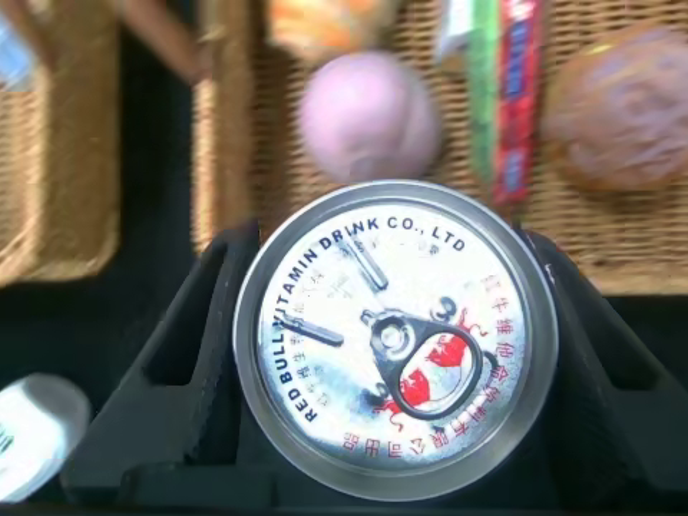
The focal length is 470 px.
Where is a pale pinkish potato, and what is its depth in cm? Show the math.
Position in the image: (367, 113)
Edge pixels: (297, 123), (437, 110)
Span in pixels = sqrt((437 - 297)^2 + (123 - 110)^2) = 141 px
Real span ≈ 6.5 cm
Distance from the camera = focal length * real span / span in pixels = 470 * 6.5 / 141 = 21.7 cm
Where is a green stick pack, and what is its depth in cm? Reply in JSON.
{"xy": [483, 88], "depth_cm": 20.6}
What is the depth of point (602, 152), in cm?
20.9
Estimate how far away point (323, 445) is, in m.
0.091
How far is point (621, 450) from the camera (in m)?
0.073
